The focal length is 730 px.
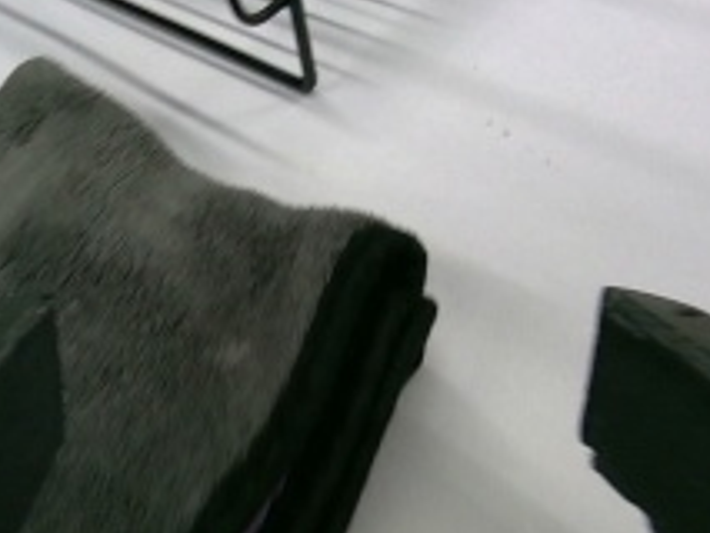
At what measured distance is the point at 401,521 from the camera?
0.465 feet

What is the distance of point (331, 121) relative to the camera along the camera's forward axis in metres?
0.217

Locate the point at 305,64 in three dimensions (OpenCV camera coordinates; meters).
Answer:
(-0.016, -0.061, 0.221)

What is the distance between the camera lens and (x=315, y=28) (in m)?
0.247

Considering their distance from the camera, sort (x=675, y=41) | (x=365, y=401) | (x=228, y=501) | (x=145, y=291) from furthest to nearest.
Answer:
1. (x=675, y=41)
2. (x=145, y=291)
3. (x=365, y=401)
4. (x=228, y=501)

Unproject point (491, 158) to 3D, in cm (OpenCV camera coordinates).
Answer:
(3.6, -2.9, 20.1)

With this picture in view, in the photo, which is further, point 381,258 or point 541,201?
point 541,201

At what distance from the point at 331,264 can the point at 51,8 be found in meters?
0.206

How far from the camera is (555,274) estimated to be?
175 millimetres

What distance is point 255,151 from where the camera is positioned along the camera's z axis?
0.696 ft

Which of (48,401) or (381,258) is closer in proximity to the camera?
(48,401)

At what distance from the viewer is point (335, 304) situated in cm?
13.3

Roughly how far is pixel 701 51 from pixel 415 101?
80mm

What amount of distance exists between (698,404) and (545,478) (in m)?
0.070

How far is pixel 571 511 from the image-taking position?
14.1cm

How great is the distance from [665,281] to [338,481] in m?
0.092

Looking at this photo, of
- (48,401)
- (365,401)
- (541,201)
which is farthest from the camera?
(541,201)

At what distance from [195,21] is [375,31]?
67mm

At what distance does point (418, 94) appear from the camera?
220mm

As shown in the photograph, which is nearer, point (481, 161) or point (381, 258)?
point (381, 258)

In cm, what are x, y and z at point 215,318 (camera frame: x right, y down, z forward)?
(-2.9, 1.1, 14.9)

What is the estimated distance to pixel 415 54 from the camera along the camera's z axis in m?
0.233
